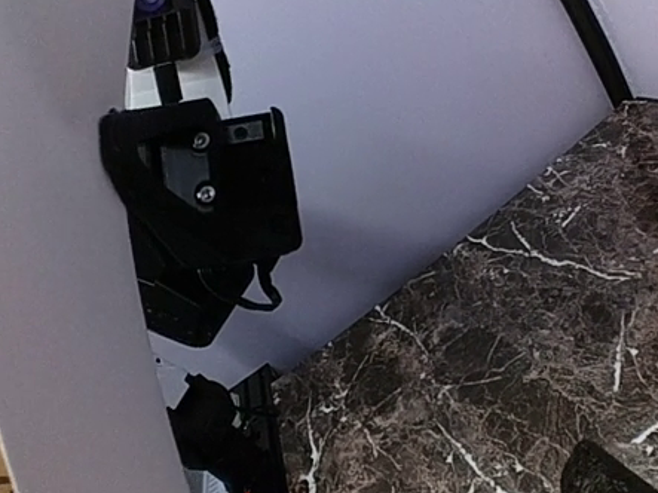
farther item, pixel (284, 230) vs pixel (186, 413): Pixel (186, 413)
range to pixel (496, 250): 62.9cm
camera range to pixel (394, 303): 68.5cm
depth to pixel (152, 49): 20.5cm
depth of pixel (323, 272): 73.5cm
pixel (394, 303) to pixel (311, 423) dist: 19.9cm
